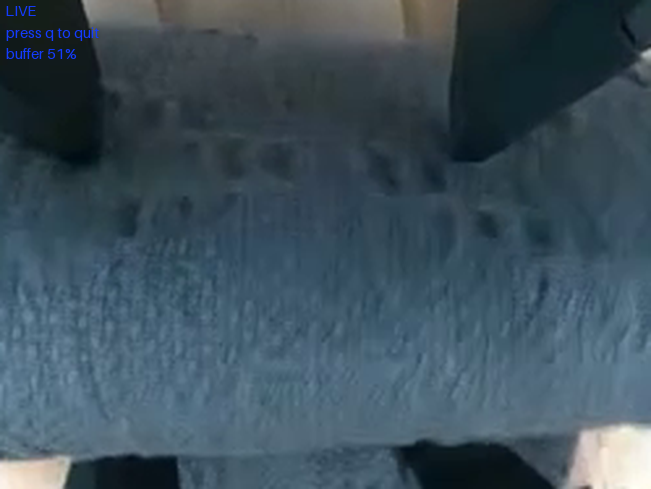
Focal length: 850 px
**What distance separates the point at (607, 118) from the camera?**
about 11.0 cm

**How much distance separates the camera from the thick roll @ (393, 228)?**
about 10.2 cm

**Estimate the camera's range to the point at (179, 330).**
about 10.0 cm

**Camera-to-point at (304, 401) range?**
about 10.5 cm

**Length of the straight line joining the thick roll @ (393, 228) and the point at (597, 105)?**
about 3.4 cm

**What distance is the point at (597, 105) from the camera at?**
about 11.2 cm

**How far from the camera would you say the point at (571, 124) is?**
about 10.9 cm

